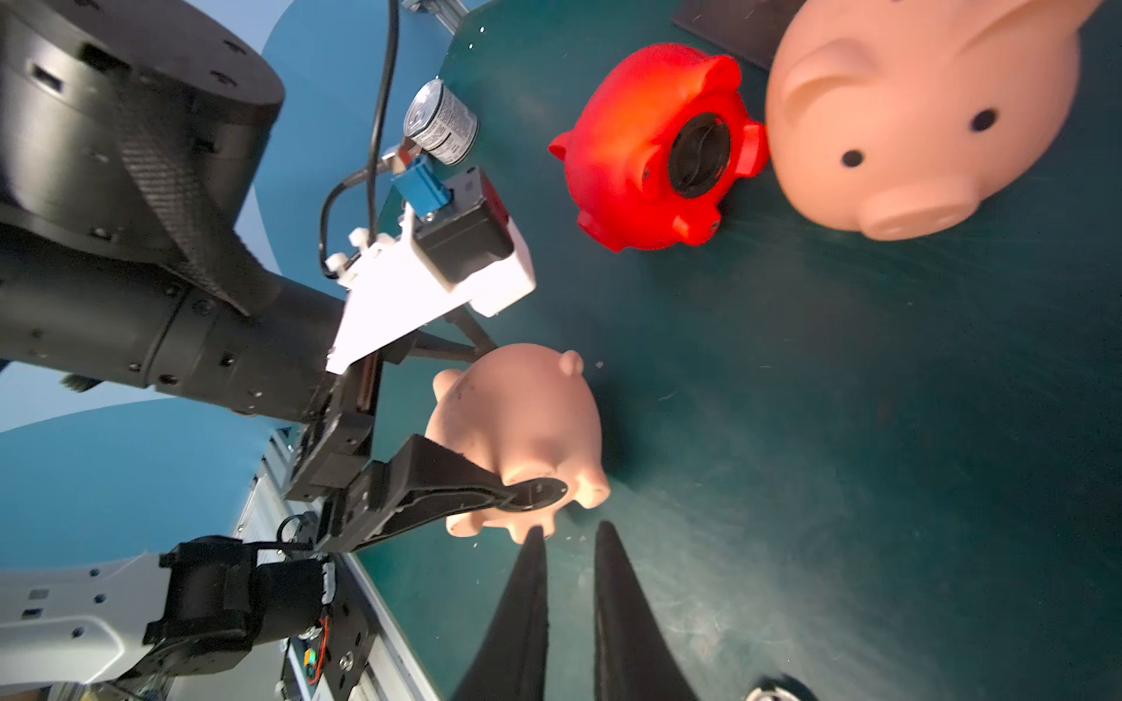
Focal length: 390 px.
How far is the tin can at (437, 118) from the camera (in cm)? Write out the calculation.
Real span ≈ 10.0 cm
Edge pixels: (413, 100), (473, 144)
Span in pixels = √((473 − 413)² + (144 − 100)²) = 74 px
Distance from the camera = focal length × real span / span in pixels = 390 × 10.0 / 74 = 52.7 cm
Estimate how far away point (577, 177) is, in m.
0.250
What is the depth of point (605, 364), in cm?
29.5
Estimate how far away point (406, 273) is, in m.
0.161
